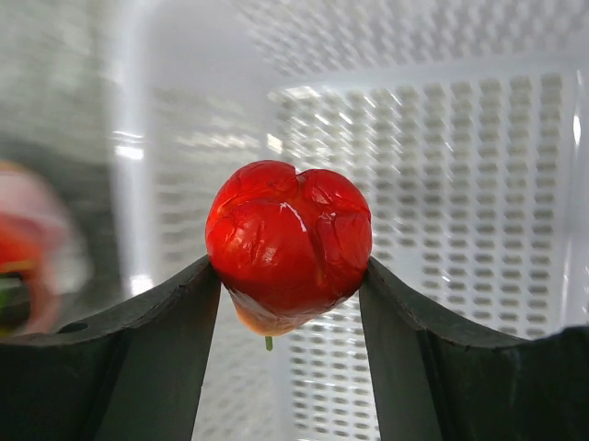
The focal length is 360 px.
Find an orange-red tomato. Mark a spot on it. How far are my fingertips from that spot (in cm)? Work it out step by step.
Where the fingertips would meet: pixel (288, 263), depth ~ 14.9 cm
Orange-red tomato: pixel (287, 241), depth ~ 11.2 cm
Ahead = object depth - fingertip depth = 11.2 - 14.9 = -3.7 cm
Right of the fingertips ~ 0.1 cm
Down from the fingertips ~ -1.2 cm
Distance = sqrt(ahead**2 + right**2 + down**2) = sqrt((-3.7)**2 + 0.1**2 + (-1.2)**2) = 3.9 cm
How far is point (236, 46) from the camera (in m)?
0.193
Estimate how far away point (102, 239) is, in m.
0.322
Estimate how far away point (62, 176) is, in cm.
32.5
